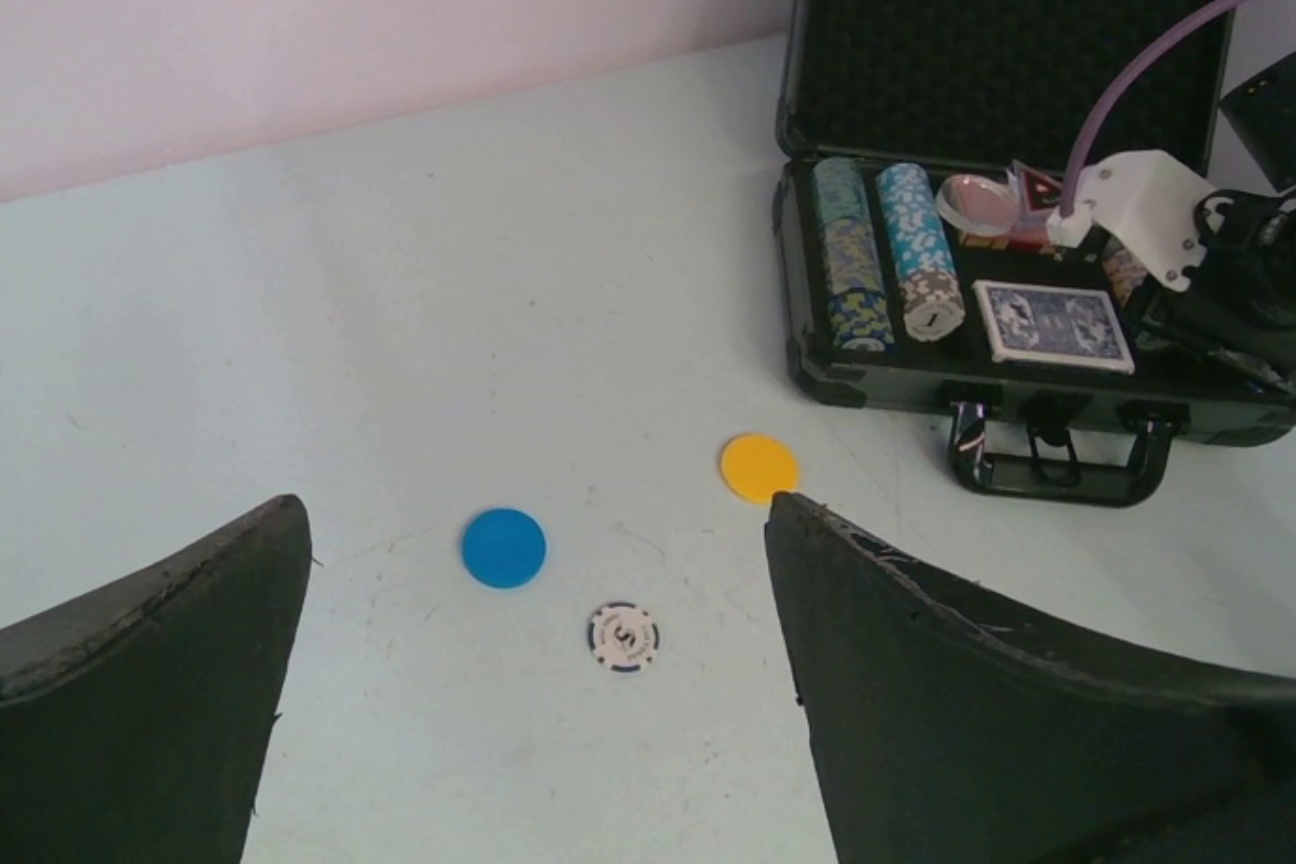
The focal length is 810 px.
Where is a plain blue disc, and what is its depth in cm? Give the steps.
Pixel: (504, 543)
Endpoints: (462, 549), (545, 549)
Apparent size = 545 - 462 = 83 px
Real size ≈ 4.9 cm
Depth = focal length * real size / apparent size = 810 * 4.9 / 83 = 47.8 cm
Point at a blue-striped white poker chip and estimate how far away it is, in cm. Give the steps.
Pixel: (620, 633)
Endpoints: (588, 636), (658, 636)
Apparent size = 658 - 588 = 70 px
Real size ≈ 3.9 cm
Depth = focal length * real size / apparent size = 810 * 3.9 / 70 = 45.1 cm
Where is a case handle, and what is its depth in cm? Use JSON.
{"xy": [1069, 479], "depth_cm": 50.6}
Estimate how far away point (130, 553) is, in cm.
46.9
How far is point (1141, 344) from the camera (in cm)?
54.0
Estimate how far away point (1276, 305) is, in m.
0.414
